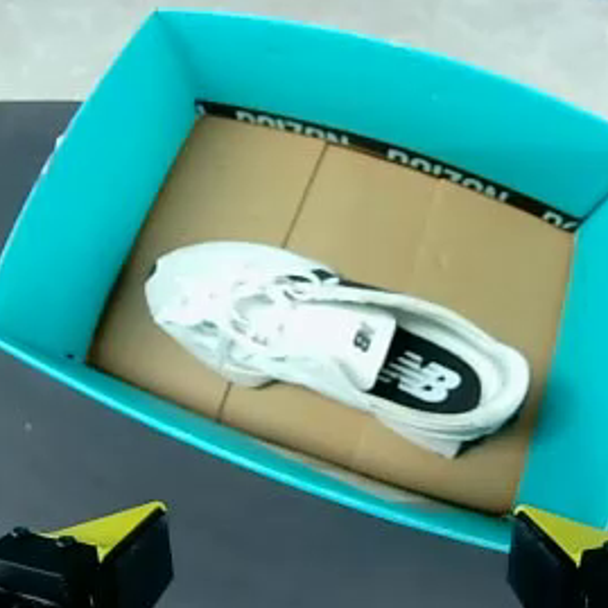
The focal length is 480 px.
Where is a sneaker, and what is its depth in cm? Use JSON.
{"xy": [261, 315], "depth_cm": 31.2}
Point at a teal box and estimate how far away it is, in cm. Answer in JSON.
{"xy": [426, 105], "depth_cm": 32.9}
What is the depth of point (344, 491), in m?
0.24
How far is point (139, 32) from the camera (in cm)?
28.6
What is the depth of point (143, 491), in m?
0.38
